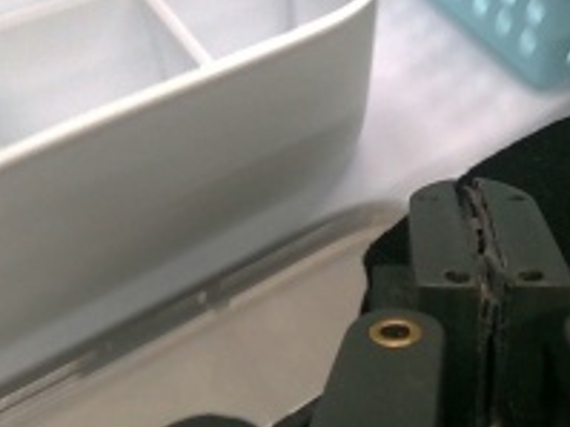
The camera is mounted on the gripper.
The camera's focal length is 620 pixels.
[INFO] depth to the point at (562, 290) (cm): 7
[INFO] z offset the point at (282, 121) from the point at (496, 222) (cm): 10
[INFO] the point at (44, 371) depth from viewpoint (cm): 20
